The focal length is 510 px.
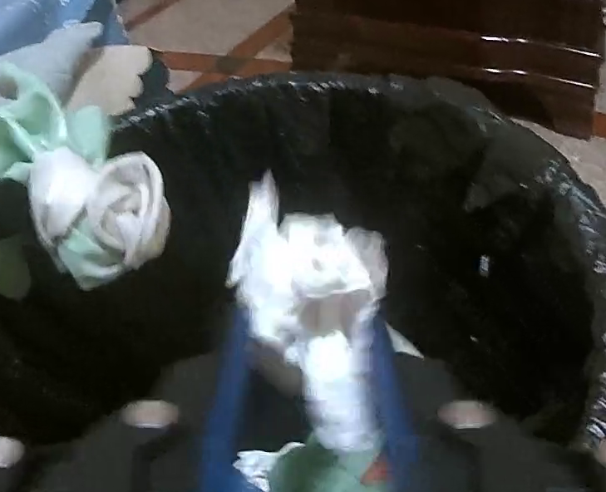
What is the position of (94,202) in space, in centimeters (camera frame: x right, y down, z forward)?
(-6.1, -1.2, 14.0)

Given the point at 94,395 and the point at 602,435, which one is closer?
the point at 602,435

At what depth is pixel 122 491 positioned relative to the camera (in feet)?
0.215

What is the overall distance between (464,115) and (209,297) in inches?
9.11

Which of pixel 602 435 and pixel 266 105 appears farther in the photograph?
pixel 266 105

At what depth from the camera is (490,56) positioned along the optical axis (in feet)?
3.329

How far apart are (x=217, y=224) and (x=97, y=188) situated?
0.217 m

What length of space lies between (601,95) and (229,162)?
119.9cm

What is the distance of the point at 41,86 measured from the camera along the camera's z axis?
0.499 feet

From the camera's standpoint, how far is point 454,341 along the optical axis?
0.302m

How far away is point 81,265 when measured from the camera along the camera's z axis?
0.142m

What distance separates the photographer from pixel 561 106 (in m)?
1.002

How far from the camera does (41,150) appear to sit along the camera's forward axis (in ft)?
0.486

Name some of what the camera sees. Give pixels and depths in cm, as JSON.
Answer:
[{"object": "black-lined bin", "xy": [598, 233], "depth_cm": 19.1}]

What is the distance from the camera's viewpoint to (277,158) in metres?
0.332

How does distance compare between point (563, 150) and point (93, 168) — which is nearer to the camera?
point (93, 168)

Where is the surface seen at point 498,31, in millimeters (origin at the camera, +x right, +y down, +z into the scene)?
(425, -455, 974)
